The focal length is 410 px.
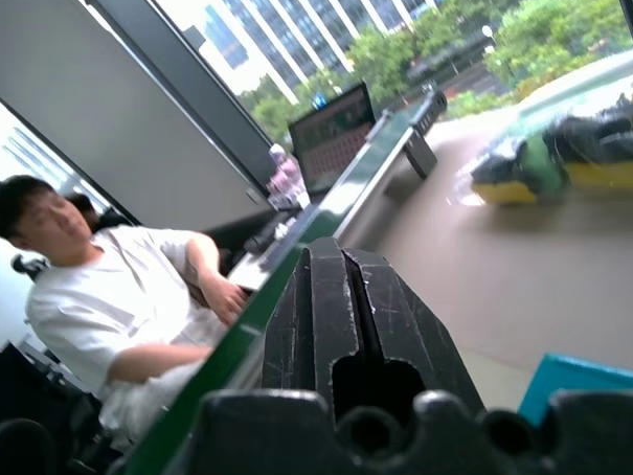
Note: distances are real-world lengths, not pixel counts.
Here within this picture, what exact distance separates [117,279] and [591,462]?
1158mm

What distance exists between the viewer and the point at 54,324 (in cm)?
94.8

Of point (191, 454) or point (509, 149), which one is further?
point (509, 149)

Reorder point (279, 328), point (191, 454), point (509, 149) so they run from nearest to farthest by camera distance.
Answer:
point (191, 454), point (279, 328), point (509, 149)

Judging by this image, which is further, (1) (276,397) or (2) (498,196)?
(2) (498,196)

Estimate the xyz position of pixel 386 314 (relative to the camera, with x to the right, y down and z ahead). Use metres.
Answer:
(0.012, 0.013, 0.070)

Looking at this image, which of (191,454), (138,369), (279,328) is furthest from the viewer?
(138,369)

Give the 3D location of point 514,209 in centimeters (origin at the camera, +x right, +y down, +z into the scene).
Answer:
(19.3, -2.7, 40.4)

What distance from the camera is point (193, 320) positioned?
3.694ft

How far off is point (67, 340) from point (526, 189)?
1.00m

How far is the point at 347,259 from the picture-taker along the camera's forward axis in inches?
3.45

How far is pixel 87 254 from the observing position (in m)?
1.06

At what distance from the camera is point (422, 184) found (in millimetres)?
599

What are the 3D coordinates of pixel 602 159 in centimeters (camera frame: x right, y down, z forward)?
(20.9, -5.7, 30.2)

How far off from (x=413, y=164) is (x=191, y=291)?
0.84 metres

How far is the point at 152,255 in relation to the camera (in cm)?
117.7

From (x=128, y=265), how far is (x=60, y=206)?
0.734 feet

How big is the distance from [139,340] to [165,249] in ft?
1.02

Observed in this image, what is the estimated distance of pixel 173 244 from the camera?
4.033 ft

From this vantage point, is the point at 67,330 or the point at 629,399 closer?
the point at 629,399

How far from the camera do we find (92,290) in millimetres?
1013

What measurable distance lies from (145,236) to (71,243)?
22.0cm

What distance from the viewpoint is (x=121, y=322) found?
1.01m
